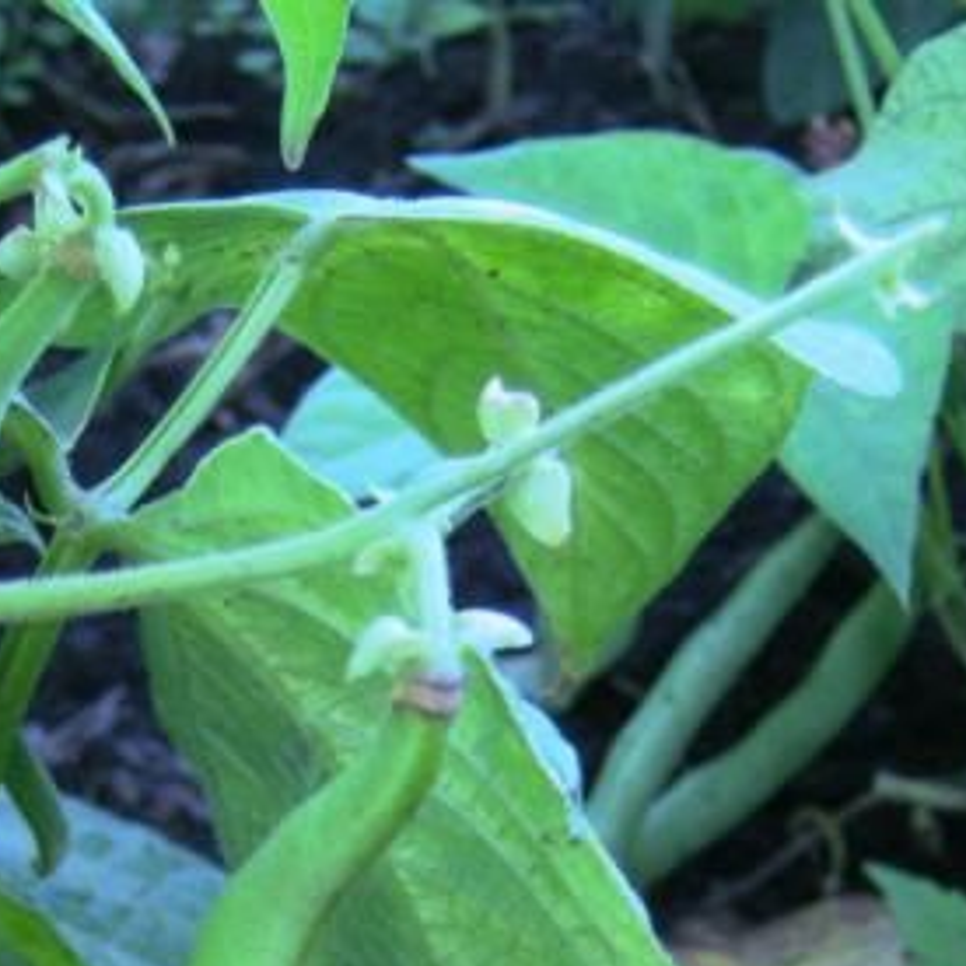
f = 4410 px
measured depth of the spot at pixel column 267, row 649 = 46.3 cm
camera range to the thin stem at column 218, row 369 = 45.0 cm
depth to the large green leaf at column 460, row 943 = 46.3 cm
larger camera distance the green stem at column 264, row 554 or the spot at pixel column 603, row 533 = the spot at pixel column 603, row 533
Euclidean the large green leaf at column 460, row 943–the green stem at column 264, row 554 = 7.1 cm
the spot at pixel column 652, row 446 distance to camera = 48.8 cm
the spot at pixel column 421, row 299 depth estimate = 49.0 cm
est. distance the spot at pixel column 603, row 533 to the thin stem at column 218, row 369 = 6.8 cm
